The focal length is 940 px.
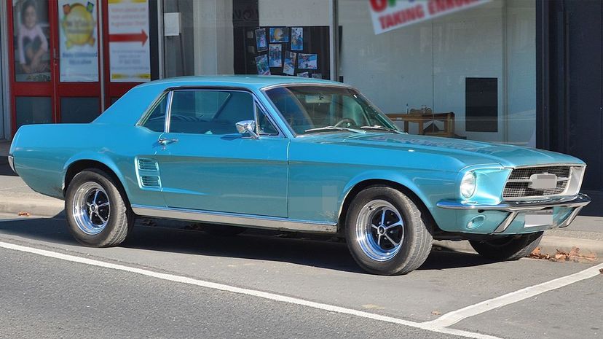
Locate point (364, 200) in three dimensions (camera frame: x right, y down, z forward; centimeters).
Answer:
(48, 24, 719)

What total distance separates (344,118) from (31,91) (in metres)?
10.4

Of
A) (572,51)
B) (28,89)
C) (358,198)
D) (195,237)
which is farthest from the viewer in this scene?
(28,89)

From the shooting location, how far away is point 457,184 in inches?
265

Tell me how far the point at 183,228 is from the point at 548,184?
442 centimetres

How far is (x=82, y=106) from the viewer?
16.3m

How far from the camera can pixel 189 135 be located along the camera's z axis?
8062 millimetres

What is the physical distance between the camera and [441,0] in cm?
345

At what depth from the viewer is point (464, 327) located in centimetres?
576

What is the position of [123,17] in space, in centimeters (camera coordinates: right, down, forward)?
(-295, -251, 1550)

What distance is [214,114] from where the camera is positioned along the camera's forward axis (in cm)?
809

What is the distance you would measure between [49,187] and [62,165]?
1.07 ft

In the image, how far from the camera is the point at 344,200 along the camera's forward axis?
7293 mm

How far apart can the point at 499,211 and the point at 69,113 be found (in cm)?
1124

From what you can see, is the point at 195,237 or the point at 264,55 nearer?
the point at 195,237

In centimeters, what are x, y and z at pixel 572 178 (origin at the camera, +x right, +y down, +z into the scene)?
(216, 8, 747)

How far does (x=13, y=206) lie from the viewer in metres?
11.3

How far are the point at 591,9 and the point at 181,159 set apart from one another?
230 inches

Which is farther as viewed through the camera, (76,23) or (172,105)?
(76,23)

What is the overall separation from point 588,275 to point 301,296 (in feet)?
7.98

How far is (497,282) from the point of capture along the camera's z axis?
281 inches

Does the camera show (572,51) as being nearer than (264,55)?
Yes

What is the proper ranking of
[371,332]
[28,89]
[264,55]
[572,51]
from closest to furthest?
[371,332]
[572,51]
[264,55]
[28,89]
